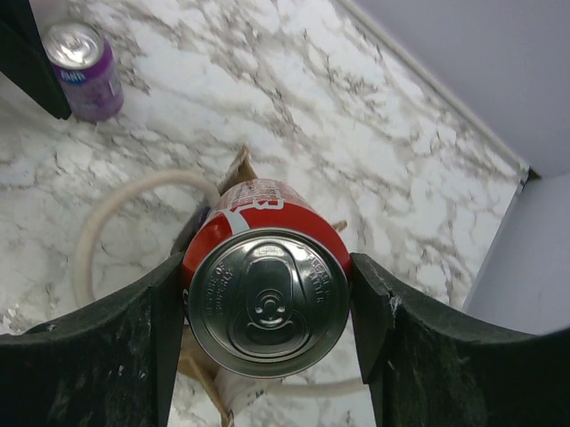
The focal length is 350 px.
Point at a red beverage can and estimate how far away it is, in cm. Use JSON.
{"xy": [265, 266], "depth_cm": 11.3}
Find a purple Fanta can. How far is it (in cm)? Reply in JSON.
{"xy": [80, 53], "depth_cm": 32.9}
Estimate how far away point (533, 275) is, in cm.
53.3
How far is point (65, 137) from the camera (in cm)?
41.6
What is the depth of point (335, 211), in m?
0.508
